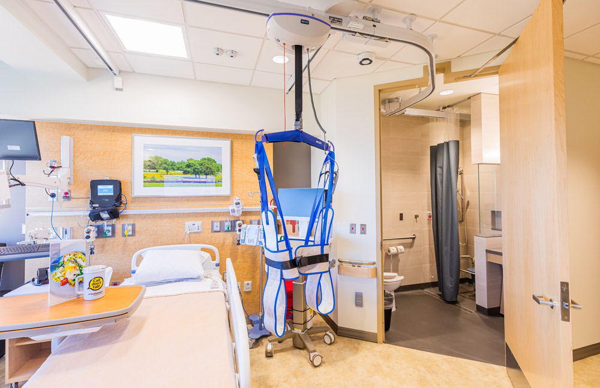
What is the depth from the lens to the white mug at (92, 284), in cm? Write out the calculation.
Edges: (94, 265), (94, 299)
True size parallel to the image plane ≈ 17.9 cm
Size in the image = 299 - 265 = 34 px
Focal length ≈ 260 px
Depth = focal length * true size / size in the image = 260 * 17.9 / 34 = 136.9 cm
